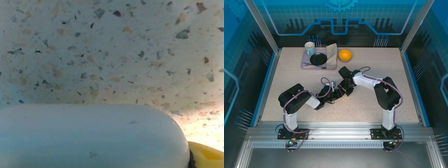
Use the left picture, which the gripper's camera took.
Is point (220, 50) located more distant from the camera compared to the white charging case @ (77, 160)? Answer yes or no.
yes
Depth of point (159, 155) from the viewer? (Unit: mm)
Seen from the camera, point (159, 155) lies at a depth of 74 millimetres.
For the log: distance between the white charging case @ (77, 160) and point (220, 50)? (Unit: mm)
From the white charging case @ (77, 160) to point (220, 50) it is 54 millimetres.
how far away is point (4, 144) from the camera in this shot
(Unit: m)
The range from the camera to point (4, 144) is 0.070 metres.
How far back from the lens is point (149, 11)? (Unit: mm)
The z-distance from the camera to point (149, 11) is 86 millimetres.
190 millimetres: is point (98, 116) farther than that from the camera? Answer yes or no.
no
